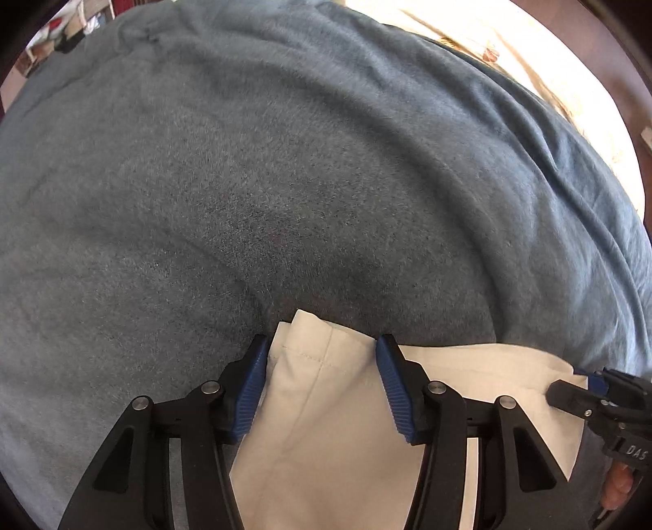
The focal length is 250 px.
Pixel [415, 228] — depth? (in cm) 11.0 centimetres.
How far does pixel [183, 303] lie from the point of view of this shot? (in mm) 93 millimetres.
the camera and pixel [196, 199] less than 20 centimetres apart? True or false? True.
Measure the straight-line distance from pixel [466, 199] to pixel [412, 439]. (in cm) 11.8 centimetres.
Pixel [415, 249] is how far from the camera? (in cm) 10.7 centimetres.
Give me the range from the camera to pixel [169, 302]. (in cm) 9.2 centimetres.
